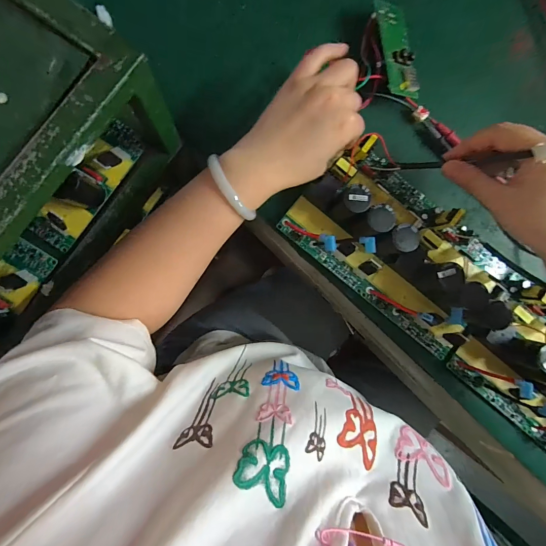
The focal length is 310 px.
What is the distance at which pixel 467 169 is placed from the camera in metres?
0.28

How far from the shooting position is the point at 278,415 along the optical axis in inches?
8.61

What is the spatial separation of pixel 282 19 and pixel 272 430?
42.7 centimetres

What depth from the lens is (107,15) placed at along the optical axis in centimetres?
32.8

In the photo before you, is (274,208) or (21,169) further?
(274,208)

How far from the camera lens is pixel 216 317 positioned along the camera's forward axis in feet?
1.70

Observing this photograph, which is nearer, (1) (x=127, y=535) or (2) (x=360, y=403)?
(1) (x=127, y=535)

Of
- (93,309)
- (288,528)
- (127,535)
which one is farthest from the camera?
(93,309)

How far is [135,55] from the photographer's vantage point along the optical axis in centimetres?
19.1

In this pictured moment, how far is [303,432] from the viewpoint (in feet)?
0.70

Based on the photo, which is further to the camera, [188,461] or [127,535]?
[188,461]

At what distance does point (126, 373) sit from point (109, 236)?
153 millimetres

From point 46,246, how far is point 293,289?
0.34m

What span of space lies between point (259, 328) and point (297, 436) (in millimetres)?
310

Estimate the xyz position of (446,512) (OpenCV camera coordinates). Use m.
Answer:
(0.123, 0.169, 0.231)

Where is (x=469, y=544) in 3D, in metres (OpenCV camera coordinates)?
(0.129, 0.178, 0.217)

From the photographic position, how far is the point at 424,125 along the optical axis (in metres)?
0.36

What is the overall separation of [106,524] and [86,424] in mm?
54

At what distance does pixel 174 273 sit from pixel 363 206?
0.19m

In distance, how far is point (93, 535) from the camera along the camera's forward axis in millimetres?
144

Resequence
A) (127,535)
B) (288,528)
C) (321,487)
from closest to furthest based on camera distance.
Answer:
(127,535), (288,528), (321,487)

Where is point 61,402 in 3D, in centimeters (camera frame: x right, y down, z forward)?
(-12.4, 7.5, 18.3)

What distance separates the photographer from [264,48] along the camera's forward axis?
13.90 inches
